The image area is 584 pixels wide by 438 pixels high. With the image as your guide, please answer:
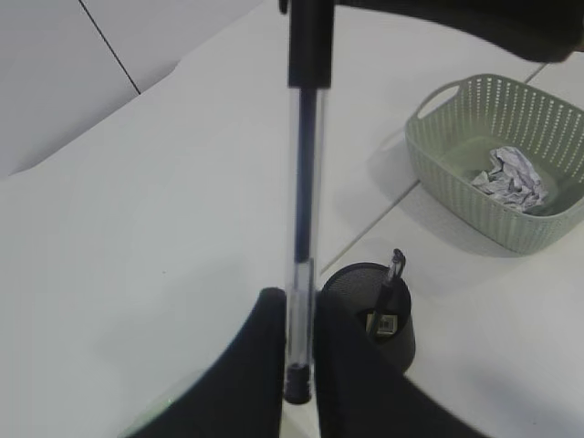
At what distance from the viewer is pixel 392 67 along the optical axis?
756mm

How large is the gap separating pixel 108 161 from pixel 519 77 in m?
0.680

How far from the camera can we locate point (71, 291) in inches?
24.82

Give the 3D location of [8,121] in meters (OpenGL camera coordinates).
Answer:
(-0.498, 0.144, -0.794)

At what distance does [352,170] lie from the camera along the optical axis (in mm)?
640

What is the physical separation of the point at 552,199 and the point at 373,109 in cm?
28.6

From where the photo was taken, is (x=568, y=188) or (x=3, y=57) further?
(x=3, y=57)

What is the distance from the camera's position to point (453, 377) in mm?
443

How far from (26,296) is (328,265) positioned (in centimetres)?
43.6

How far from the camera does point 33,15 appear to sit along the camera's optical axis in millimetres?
733

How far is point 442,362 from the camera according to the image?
0.454 m

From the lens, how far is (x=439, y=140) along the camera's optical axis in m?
0.597

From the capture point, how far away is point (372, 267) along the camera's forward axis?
1.407 ft

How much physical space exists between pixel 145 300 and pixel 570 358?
19.07 inches

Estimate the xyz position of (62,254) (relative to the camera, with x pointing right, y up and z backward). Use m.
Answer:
(-0.346, -0.075, -0.679)

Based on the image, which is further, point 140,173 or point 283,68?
point 283,68

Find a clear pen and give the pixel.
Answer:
[305, 219]

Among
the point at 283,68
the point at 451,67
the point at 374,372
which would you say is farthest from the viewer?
the point at 283,68
